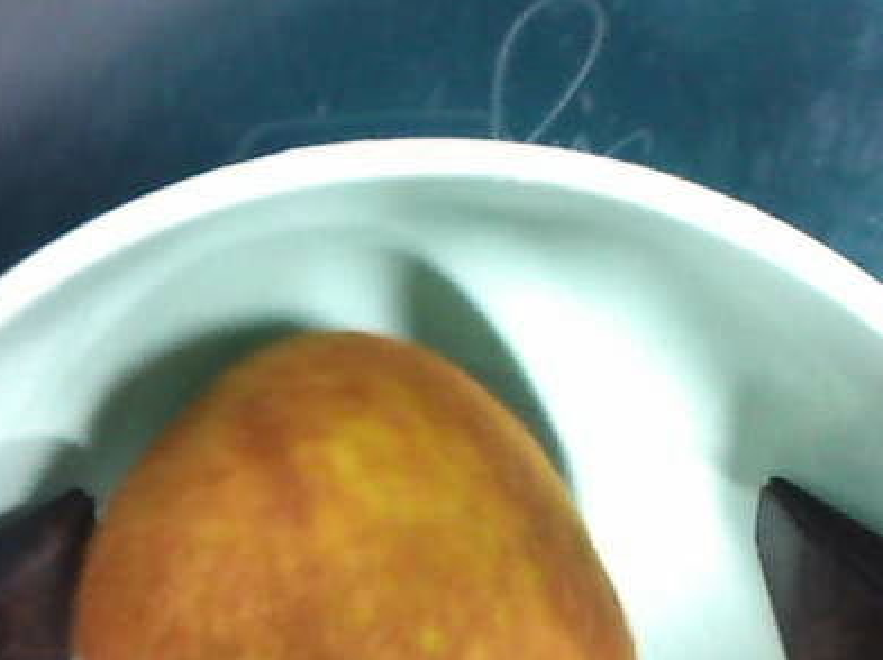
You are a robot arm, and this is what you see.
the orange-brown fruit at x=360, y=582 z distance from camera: 10cm.
